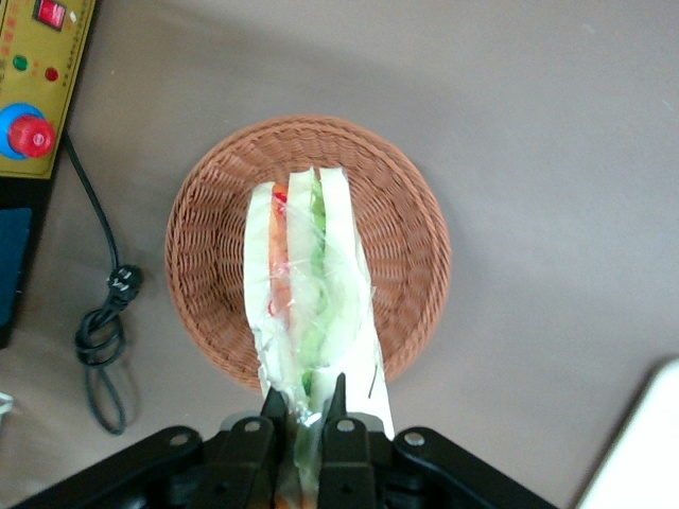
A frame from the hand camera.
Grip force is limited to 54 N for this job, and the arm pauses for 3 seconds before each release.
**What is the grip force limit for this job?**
54 N

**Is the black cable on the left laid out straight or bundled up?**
Part of the black cable is bundled up in loops.

**I'd like to know which is nearer the camera: the basket at pixel (x=408, y=228) or the sandwich at pixel (x=306, y=292). Format: JSON**
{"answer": "sandwich"}

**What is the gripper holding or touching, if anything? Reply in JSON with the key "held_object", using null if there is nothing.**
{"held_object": "sandwich in clear plastic wrap"}

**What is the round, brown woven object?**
A wicker basket

